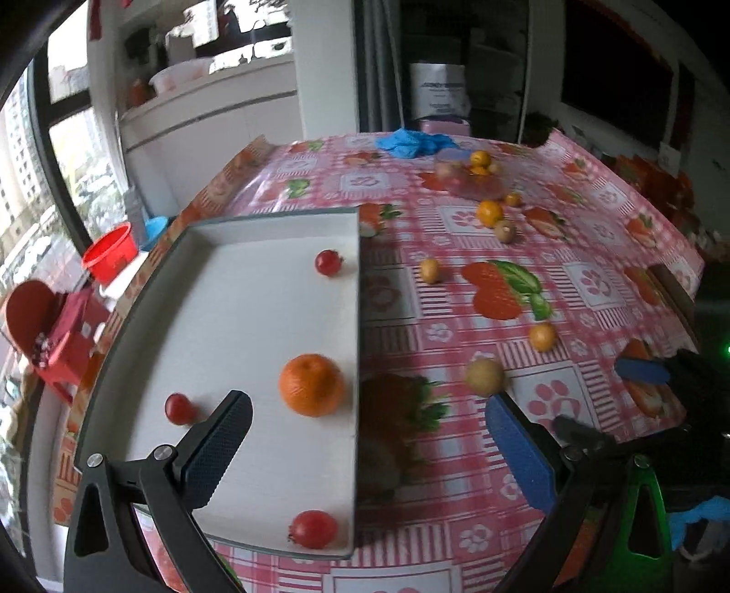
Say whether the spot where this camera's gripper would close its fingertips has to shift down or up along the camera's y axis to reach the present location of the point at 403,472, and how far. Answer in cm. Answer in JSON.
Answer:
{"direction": "down", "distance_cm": 5.0}

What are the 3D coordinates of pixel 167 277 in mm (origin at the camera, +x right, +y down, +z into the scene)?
(-190, -32, 218)

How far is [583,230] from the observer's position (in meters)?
0.28

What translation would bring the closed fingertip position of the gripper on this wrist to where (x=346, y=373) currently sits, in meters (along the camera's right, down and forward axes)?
(-0.013, 0.003, 0.038)

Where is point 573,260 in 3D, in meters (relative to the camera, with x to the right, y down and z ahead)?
(0.219, -0.055, 0.238)

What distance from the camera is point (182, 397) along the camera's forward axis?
139mm

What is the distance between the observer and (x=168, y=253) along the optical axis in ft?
0.72

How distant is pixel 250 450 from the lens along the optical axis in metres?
0.13

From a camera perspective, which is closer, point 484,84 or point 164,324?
point 164,324

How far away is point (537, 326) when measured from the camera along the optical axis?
17.1 centimetres

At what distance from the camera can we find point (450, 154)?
34.0 cm

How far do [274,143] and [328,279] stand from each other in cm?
122.7

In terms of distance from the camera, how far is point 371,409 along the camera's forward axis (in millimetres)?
156

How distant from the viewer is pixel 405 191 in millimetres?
334

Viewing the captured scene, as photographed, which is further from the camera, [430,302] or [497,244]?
[497,244]

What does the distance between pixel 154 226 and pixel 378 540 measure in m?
1.67

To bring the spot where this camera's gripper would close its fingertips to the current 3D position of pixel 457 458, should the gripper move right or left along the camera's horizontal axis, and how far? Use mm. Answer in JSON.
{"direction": "right", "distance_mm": 49}

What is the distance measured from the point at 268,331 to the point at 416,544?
164 mm

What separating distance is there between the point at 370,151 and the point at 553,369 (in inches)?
18.25

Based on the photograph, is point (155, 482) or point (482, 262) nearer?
point (155, 482)

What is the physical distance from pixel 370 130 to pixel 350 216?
104.0cm

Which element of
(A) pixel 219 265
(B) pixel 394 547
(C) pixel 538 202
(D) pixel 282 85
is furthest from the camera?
(D) pixel 282 85

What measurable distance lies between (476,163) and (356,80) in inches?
36.06

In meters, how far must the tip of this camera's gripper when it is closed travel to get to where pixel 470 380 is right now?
0.06

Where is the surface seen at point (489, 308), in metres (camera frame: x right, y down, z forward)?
(0.094, -0.002, 0.202)

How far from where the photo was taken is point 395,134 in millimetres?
459

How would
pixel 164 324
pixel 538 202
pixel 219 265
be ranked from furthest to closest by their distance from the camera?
pixel 538 202, pixel 219 265, pixel 164 324
